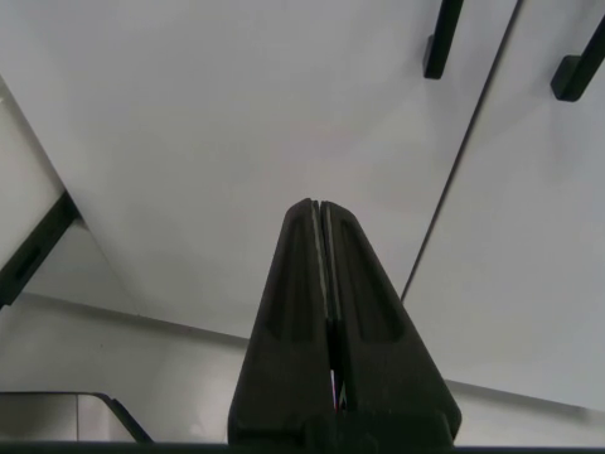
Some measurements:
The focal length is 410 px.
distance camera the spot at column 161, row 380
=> ~68.2 centimetres.
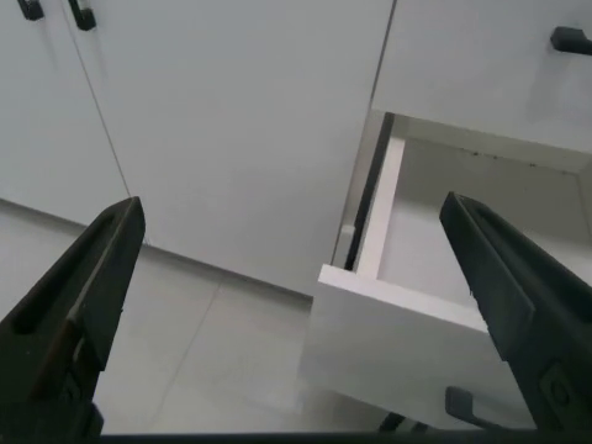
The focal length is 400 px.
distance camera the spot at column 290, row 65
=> ~42.9 centimetres.
